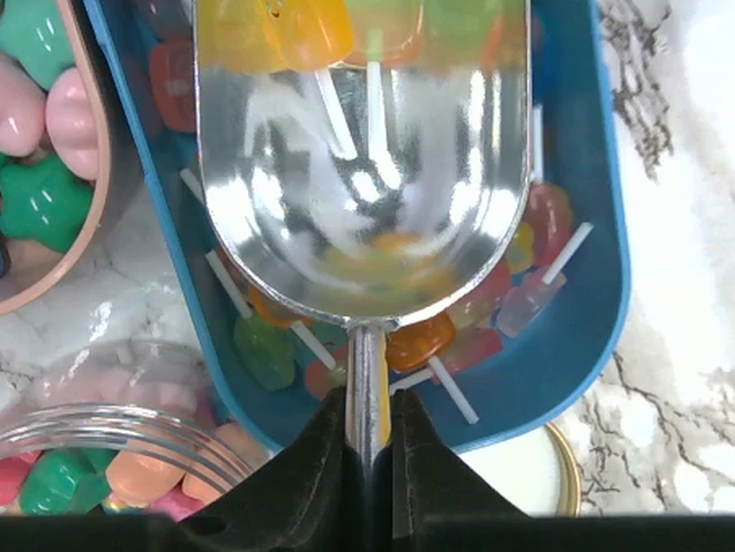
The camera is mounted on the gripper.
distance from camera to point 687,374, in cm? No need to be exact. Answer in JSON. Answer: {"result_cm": 21}
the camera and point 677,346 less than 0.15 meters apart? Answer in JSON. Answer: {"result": false}
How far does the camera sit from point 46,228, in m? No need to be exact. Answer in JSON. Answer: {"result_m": 0.16}
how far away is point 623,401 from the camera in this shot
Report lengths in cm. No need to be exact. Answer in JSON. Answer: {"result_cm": 21}
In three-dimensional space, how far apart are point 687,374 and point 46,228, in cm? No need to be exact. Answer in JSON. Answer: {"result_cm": 20}
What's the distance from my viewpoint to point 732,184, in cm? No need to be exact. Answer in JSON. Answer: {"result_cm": 20}
